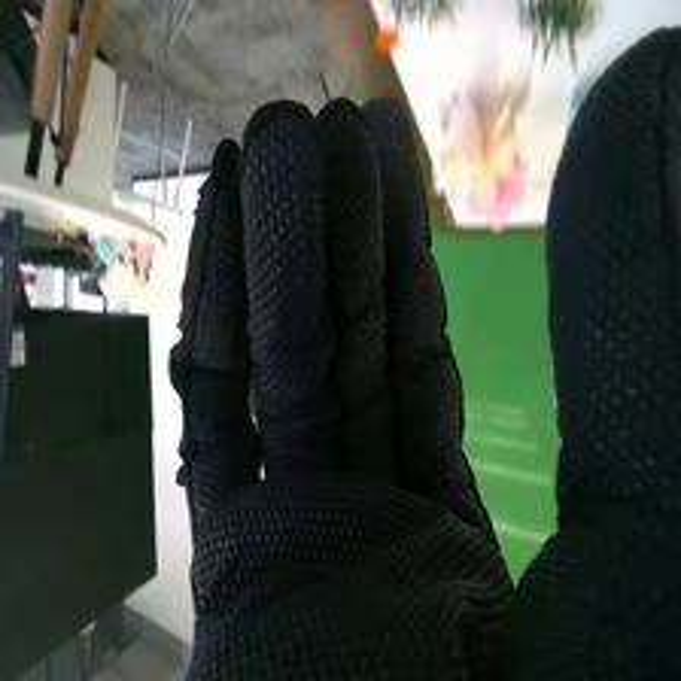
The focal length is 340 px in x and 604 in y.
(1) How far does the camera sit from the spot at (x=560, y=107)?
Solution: Estimated at 21.9 cm.
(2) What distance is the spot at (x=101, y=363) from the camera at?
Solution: The camera is 67.8 cm from the spot at (x=101, y=363).
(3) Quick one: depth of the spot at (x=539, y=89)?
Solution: Estimated at 20.8 cm.
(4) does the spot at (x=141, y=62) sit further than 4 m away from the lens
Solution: No.
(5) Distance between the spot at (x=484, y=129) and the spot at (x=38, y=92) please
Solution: It's about 69.4 cm.
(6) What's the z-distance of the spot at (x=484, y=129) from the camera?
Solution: Roughly 22.9 cm.
